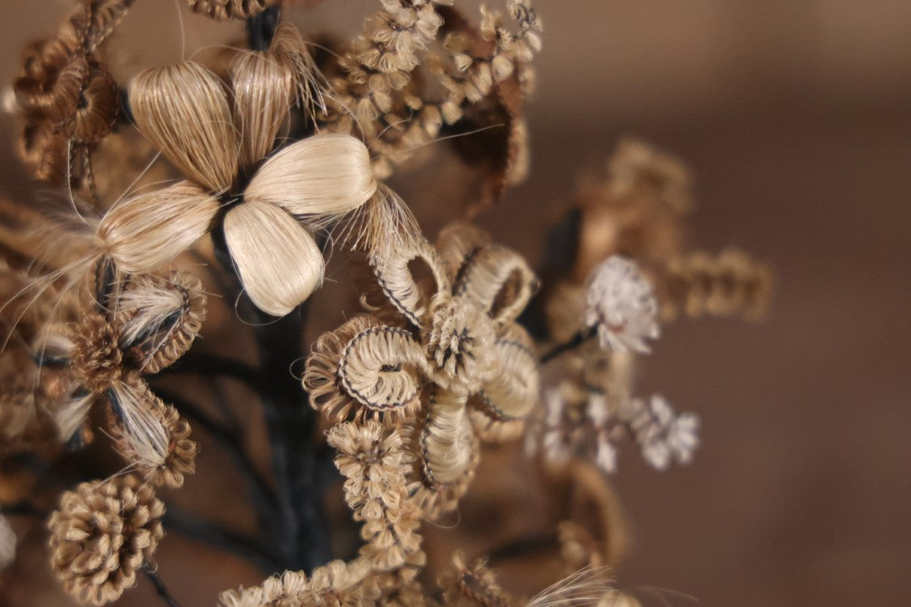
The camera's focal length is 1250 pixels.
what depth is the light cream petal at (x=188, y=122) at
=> Estimated at 15.9 centimeters.
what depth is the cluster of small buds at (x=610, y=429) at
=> Estimated at 20.4 centimeters.
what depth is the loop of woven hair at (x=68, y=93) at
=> Estimated at 16.3 centimeters.
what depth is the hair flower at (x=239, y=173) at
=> Estimated at 16.4 centimeters.
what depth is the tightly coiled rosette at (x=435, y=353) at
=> Estimated at 16.6 centimeters.
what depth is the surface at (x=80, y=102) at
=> Estimated at 16.5 centimeters.
